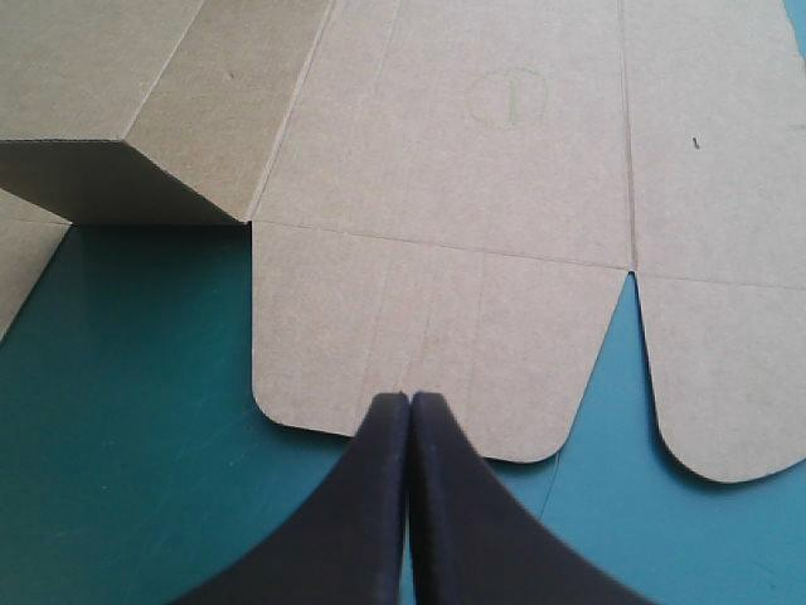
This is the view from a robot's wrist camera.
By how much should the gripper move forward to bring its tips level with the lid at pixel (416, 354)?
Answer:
about 5.3 inches
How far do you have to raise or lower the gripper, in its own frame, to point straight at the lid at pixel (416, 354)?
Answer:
2.2 inches down
